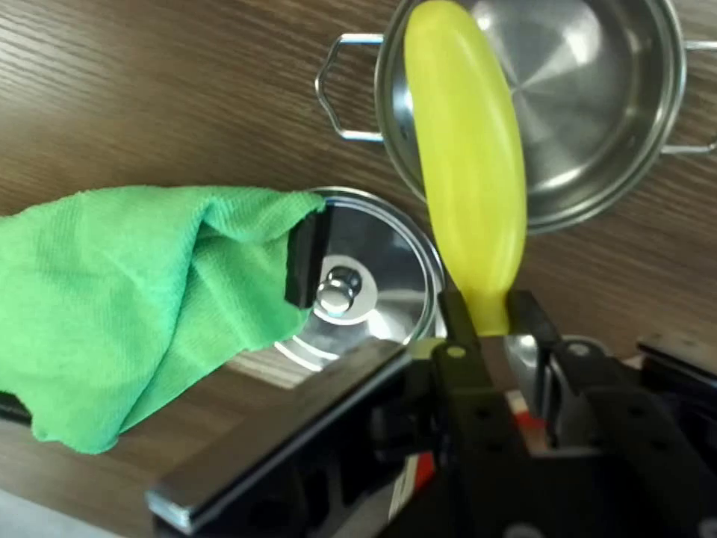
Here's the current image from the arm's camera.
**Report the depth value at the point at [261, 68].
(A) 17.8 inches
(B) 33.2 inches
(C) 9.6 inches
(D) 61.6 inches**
C

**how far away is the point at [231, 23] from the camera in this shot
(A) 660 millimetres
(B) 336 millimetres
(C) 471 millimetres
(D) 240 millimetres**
D

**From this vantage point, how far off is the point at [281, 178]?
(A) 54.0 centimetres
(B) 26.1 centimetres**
B

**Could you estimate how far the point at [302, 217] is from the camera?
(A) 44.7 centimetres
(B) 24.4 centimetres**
B

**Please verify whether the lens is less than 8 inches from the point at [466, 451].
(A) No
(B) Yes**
B

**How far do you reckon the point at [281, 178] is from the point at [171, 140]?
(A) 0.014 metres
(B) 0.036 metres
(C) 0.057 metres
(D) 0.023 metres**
C

